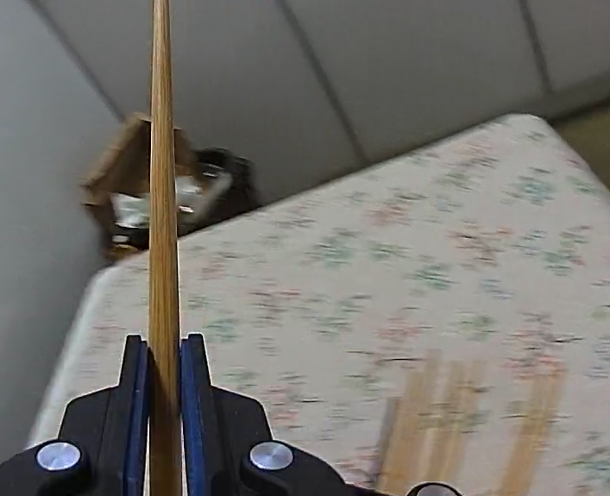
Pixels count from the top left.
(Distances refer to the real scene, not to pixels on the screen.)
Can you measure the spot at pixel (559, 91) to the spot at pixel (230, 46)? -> ~64.3 cm
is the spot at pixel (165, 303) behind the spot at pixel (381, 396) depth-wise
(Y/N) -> N
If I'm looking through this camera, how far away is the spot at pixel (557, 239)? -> ~40.9 cm
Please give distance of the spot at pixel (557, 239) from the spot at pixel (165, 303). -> ~37.8 cm
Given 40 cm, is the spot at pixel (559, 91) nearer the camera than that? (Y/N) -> N
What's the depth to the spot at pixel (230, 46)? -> ~89.7 cm
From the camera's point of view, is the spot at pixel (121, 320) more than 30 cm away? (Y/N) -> Y
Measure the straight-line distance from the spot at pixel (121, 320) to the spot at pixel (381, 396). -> ~32.8 cm
